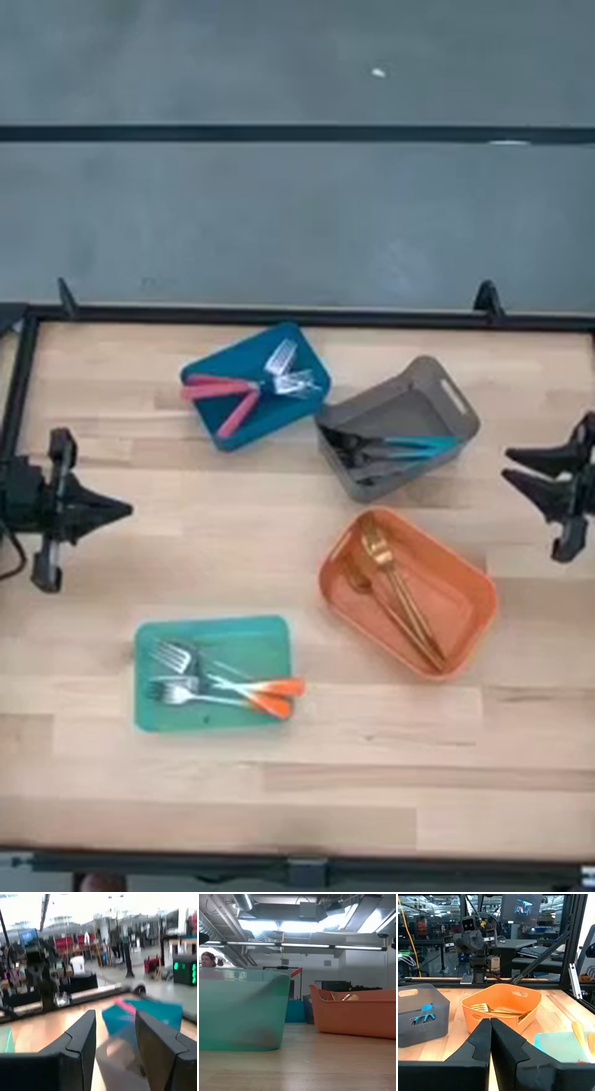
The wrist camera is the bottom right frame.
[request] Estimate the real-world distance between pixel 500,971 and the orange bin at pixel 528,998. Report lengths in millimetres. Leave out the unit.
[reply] 659
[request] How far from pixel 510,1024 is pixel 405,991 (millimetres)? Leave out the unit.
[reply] 340
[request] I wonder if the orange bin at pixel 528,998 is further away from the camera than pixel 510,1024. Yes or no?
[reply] yes
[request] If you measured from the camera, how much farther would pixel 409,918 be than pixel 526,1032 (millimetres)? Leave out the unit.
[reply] 2854
